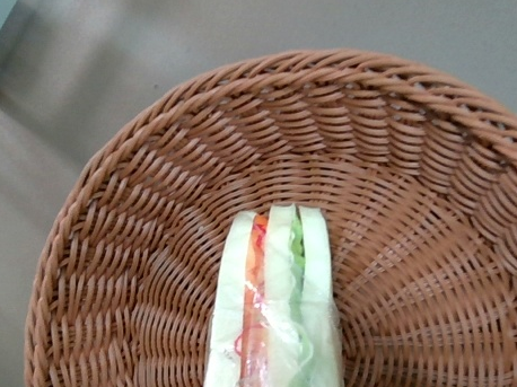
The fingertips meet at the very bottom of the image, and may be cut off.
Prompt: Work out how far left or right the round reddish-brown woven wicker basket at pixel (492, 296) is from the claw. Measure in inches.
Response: Maybe 4.5 inches to the right.

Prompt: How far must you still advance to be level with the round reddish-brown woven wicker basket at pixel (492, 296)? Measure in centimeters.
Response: It's 5.8 centimeters.

